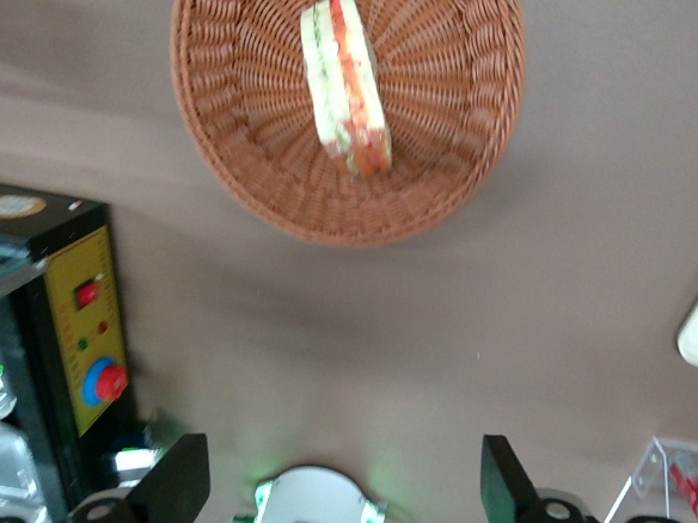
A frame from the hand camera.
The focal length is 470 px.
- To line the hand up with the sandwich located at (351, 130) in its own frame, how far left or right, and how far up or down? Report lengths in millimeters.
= left by 9, then up by 139
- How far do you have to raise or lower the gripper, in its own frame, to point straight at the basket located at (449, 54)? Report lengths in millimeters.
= up by 218
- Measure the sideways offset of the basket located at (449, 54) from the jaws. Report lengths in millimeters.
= right by 72
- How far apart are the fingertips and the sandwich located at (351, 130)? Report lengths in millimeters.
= 240
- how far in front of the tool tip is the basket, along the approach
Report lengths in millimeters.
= 281
